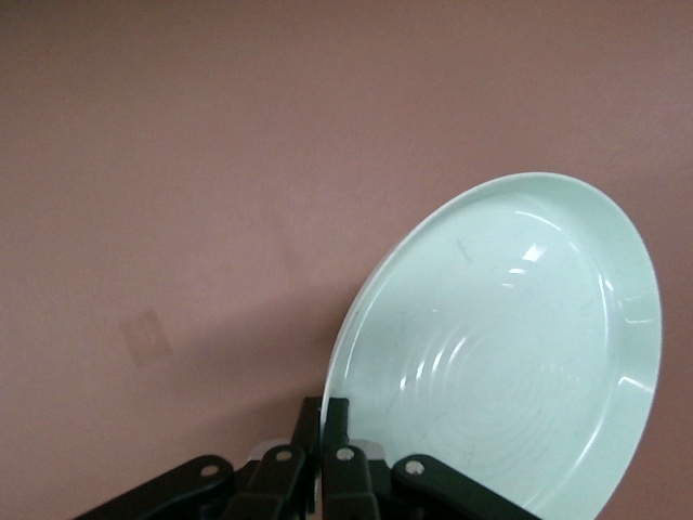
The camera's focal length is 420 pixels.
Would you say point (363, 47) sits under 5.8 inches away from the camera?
Nope.

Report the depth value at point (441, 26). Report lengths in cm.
26.1

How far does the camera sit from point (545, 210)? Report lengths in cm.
16.4

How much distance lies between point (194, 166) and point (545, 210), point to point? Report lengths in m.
0.191

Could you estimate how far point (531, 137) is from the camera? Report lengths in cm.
26.2

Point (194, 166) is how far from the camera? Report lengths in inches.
9.7

